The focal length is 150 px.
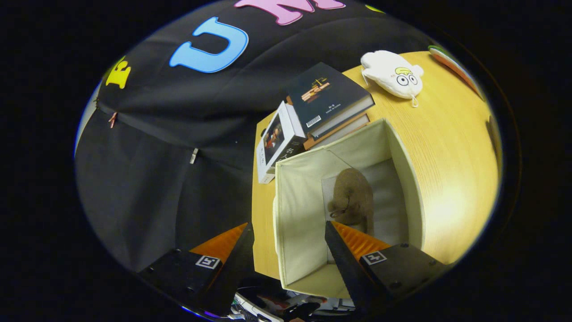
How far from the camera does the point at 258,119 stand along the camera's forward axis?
768mm

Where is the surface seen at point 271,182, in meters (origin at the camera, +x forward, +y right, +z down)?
(0.555, -0.071, 0.069)

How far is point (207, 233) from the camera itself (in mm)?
655

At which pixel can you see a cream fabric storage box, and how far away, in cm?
(304, 210), 27.1 cm

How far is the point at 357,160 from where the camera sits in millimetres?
256

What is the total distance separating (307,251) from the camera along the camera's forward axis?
0.770 feet

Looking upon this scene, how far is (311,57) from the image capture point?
45.0 cm

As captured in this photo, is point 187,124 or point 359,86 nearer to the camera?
point 359,86

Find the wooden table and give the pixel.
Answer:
(447, 147)

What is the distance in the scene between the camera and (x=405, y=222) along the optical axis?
19.4cm

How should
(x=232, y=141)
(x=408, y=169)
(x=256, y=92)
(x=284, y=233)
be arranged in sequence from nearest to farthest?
(x=408, y=169)
(x=284, y=233)
(x=256, y=92)
(x=232, y=141)

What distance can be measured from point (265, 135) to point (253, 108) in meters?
0.287

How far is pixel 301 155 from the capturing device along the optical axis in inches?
9.05

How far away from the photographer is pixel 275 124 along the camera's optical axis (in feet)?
1.483

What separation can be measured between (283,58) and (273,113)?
33.5 cm

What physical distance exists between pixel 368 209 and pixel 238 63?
739mm

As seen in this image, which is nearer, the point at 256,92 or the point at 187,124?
the point at 256,92

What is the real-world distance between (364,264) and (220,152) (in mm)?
1031

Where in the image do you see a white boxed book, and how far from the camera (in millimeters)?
[277,147], 418 millimeters

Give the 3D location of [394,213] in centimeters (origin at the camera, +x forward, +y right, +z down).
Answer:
(22.0, 20.4, 10.6)
